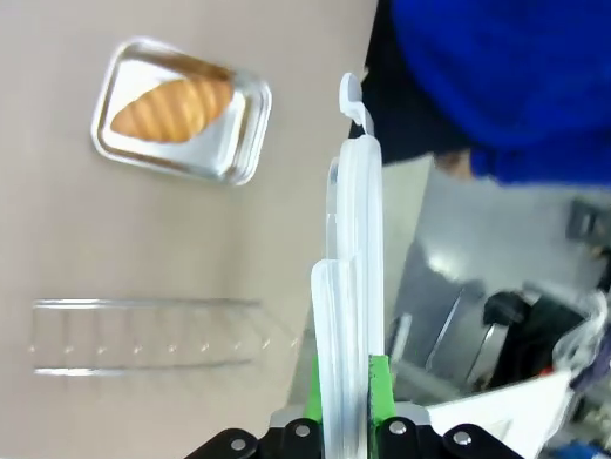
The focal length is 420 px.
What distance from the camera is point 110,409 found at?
1.554ft

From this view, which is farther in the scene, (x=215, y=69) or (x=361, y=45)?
(x=361, y=45)

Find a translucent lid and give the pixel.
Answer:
[351, 301]

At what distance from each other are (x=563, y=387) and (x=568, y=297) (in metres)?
0.689

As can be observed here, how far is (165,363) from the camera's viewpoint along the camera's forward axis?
50.9cm

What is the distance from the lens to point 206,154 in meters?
0.497

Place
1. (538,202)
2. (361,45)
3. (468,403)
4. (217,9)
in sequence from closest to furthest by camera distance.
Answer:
1. (217,9)
2. (361,45)
3. (468,403)
4. (538,202)

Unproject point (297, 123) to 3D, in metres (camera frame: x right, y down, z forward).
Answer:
(-0.011, -0.141, 0.554)

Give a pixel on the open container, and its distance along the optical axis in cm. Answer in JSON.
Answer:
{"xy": [181, 113], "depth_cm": 43.4}

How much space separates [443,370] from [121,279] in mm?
2223

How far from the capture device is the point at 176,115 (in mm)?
432

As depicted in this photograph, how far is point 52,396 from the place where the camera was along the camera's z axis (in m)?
0.432

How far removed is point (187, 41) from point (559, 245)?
10.488ft

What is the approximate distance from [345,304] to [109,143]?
408mm

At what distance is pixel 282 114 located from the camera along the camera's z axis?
1.775ft

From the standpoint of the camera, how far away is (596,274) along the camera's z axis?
11.336ft

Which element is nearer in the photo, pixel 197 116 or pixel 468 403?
pixel 197 116

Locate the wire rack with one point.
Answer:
(146, 336)

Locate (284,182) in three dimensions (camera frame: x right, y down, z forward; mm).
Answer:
(-28, -62, 559)

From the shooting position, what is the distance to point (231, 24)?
19.01 inches
